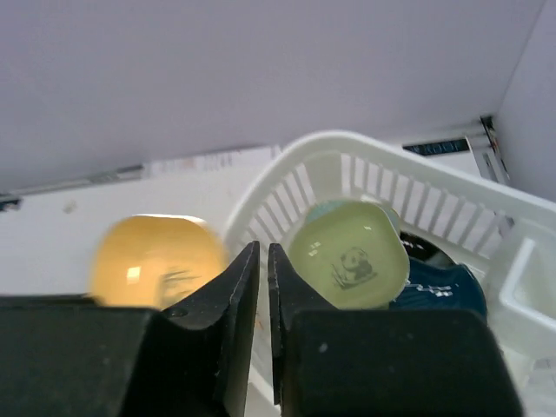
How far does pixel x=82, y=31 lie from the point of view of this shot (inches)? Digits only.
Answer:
20.1
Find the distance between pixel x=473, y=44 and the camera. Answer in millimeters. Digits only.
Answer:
515
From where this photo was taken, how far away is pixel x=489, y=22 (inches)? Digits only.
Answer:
19.1
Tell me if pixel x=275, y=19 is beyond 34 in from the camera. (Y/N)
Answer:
N
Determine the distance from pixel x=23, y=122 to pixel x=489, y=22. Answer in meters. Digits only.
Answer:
0.839
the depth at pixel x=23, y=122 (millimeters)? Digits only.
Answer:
670
